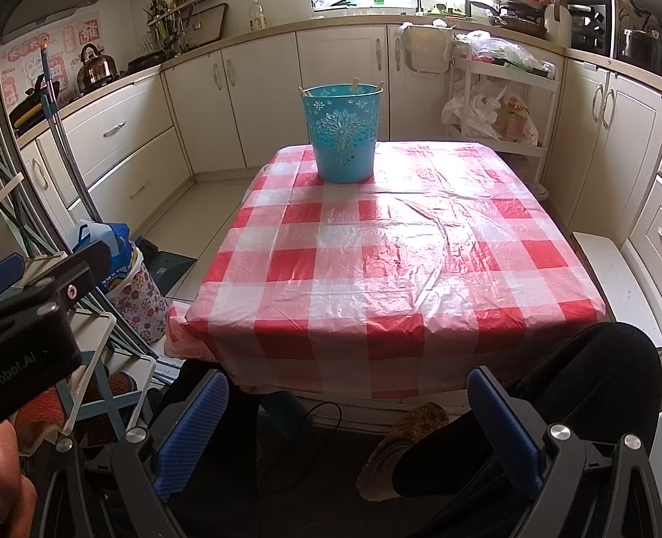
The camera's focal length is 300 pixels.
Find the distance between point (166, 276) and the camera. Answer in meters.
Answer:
0.988
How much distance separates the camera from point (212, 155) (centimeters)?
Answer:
146.6
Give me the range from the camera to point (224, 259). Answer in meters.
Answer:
0.373
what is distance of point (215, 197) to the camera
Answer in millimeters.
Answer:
1444
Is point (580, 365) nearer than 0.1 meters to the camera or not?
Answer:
no
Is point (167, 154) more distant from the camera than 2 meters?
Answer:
no
